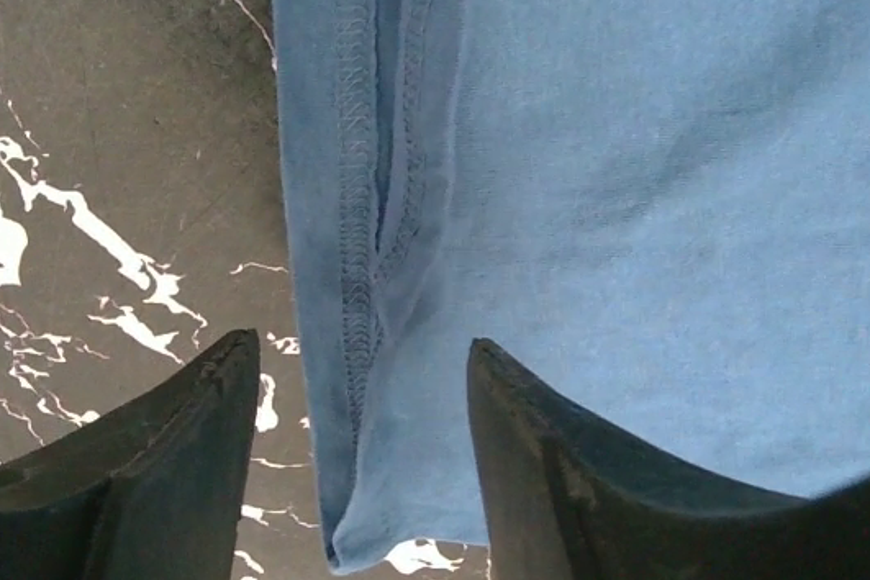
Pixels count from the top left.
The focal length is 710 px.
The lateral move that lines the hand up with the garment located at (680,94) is 6.2cm to the right.
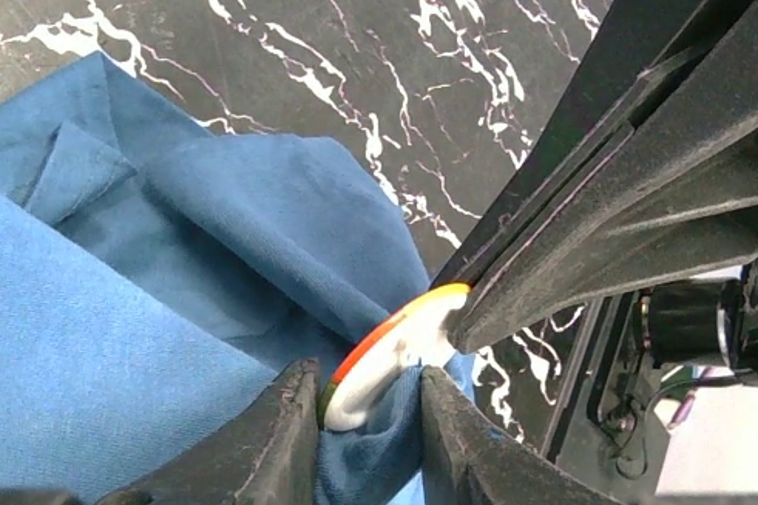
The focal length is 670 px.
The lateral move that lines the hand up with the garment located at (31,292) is 7.4cm to the left.
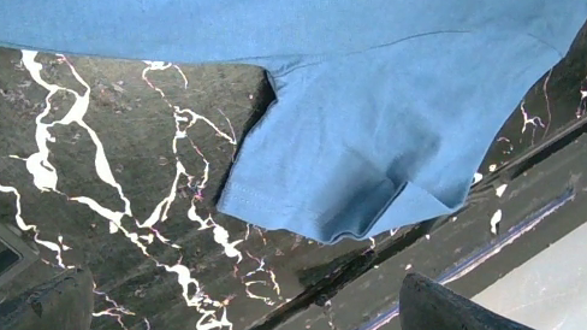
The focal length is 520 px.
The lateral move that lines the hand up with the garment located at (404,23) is 8.3cm to the right.
